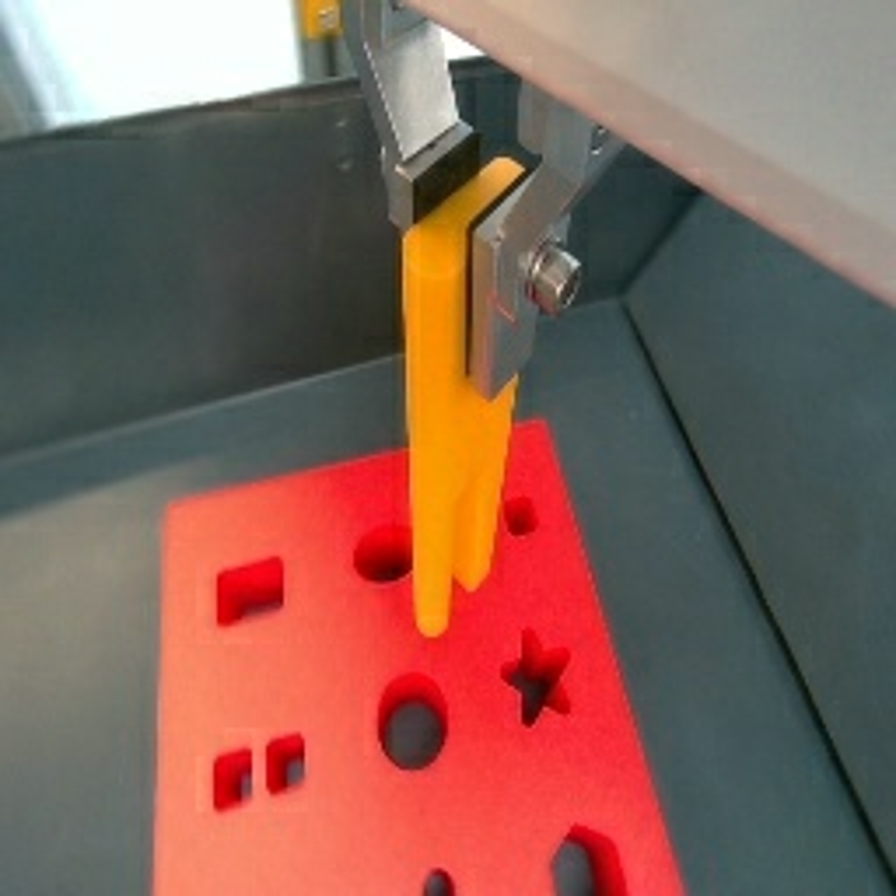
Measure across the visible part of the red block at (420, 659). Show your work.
Real size ≈ 23.3 cm
Endpoints: (162, 659), (614, 659)
Size in pixels = 614 - 162 = 452 px
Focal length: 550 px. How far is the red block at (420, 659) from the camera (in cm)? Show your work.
Distance from the camera = focal length * real size / size in pixels = 550 * 23.3 / 452 = 28.4 cm
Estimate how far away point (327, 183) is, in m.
0.347
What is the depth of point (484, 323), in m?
0.133
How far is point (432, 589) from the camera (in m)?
0.214
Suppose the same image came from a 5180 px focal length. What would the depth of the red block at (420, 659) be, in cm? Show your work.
Distance from the camera = focal length * real size / size in pixels = 5180 * 23.3 / 452 = 267.0 cm
